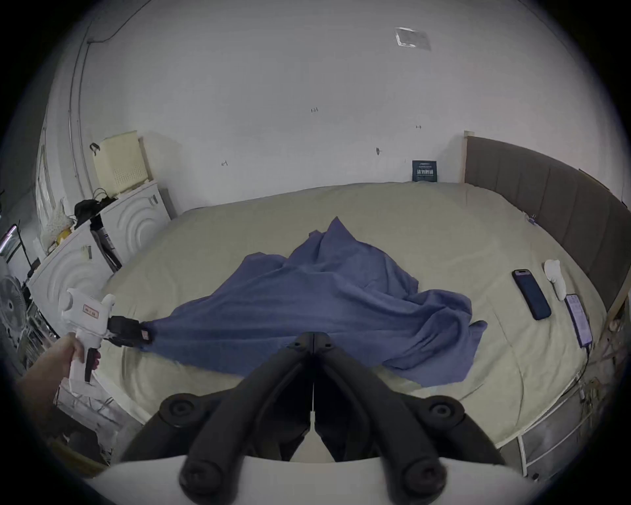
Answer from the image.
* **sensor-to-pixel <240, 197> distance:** 44.4 inches
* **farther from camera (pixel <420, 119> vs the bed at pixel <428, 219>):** Pixel <420, 119>
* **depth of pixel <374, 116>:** 34.1 inches
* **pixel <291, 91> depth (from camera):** 30.9 inches
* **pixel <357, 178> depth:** 42.6 inches
